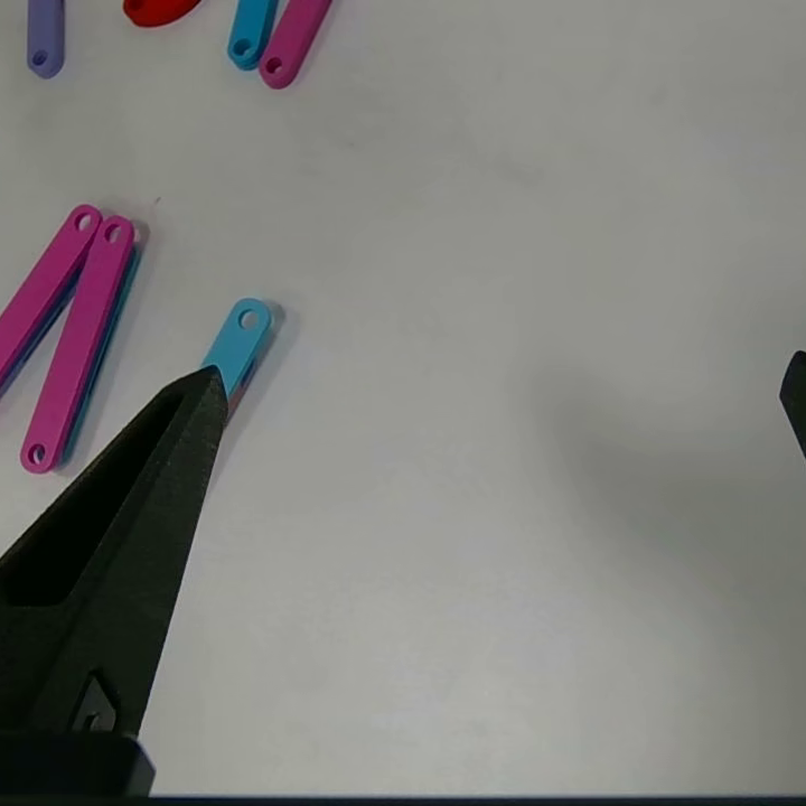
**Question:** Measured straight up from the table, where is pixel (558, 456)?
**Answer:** It's 0 millimetres up.

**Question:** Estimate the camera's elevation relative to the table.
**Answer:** It's 295 millimetres up.

